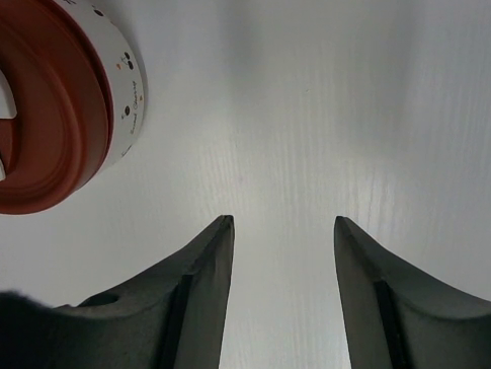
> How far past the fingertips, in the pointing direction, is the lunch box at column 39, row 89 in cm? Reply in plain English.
Moving straight along its axis, the tool tip reaches the level of the lunch box at column 39, row 89 after 5.9 centimeters.
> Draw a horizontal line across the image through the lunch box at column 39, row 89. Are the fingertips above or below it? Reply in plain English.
In the image, the fingertips are below the lunch box at column 39, row 89.
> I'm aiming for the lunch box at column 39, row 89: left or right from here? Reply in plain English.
The lunch box at column 39, row 89 is positioned to the gripper's left.
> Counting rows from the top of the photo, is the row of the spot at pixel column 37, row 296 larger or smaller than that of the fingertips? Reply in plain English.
The row number is larger for the spot at pixel column 37, row 296.
